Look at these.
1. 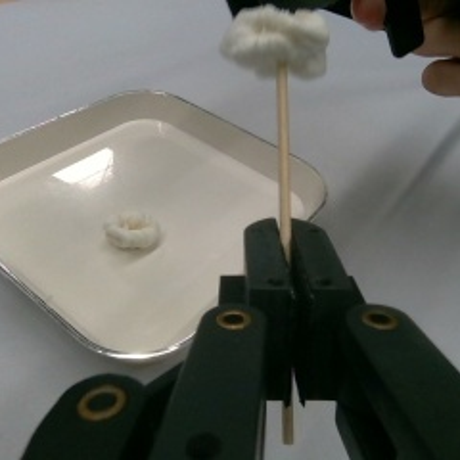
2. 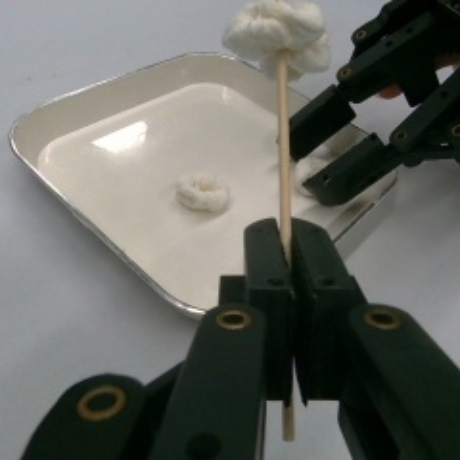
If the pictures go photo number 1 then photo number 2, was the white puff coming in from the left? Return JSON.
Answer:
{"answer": "yes"}
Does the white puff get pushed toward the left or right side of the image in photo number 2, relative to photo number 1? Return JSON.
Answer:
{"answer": "right"}
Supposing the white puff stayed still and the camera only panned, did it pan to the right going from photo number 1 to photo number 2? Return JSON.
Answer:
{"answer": "no"}
